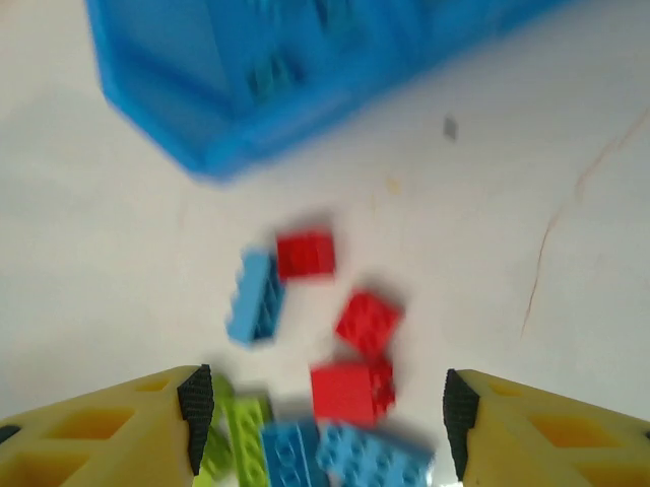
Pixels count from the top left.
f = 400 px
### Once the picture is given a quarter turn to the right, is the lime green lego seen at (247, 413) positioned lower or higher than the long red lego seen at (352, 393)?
Higher

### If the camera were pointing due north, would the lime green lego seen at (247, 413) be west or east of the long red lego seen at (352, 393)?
West

